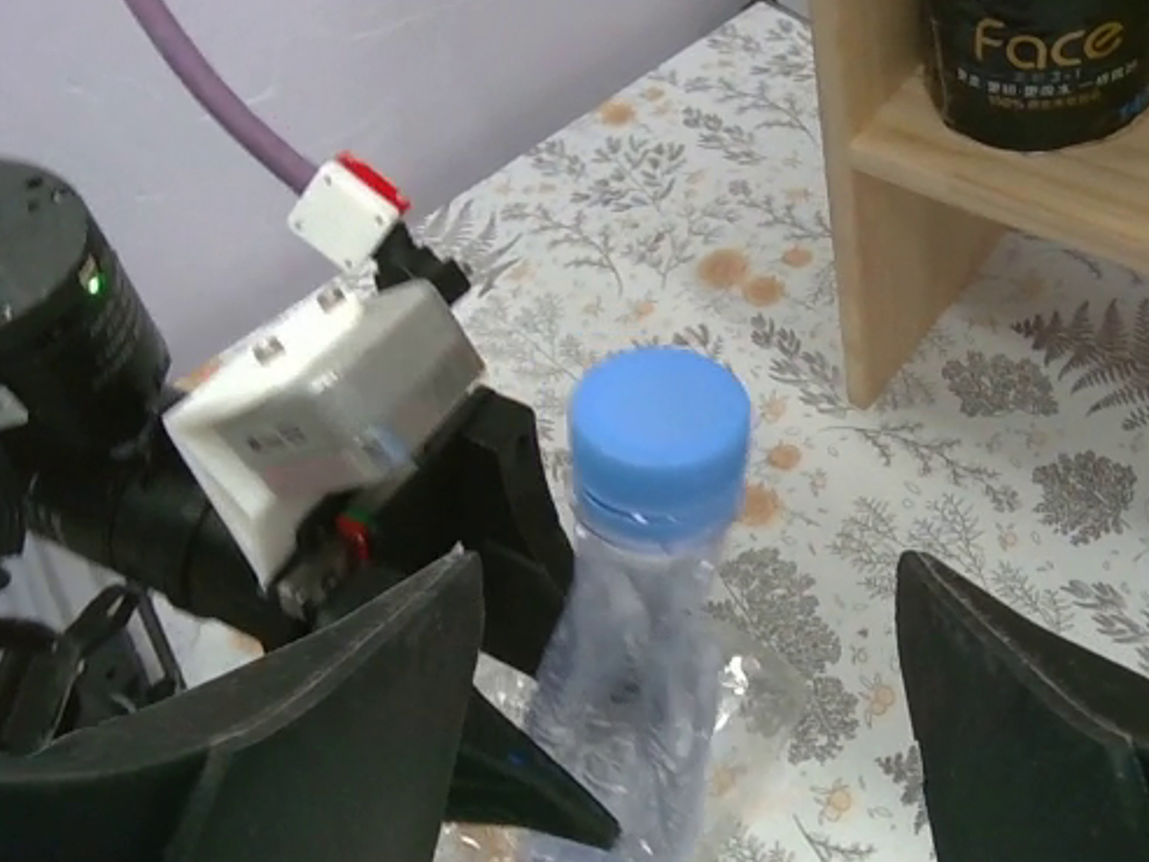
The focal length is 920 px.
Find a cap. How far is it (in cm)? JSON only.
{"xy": [660, 413], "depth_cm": 15.8}
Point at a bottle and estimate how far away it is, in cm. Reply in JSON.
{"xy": [625, 704], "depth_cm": 22.0}
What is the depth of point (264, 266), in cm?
75.5
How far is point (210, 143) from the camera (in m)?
0.67
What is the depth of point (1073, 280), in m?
0.61
